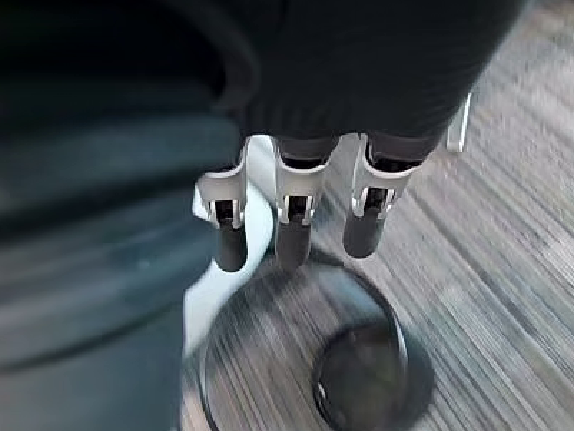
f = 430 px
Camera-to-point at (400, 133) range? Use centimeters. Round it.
9 cm, roughly.

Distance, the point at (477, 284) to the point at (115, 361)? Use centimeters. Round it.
It's about 60 cm.

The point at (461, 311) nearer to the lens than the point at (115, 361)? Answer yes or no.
no

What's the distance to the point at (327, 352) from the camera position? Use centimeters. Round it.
It's 63 cm away.

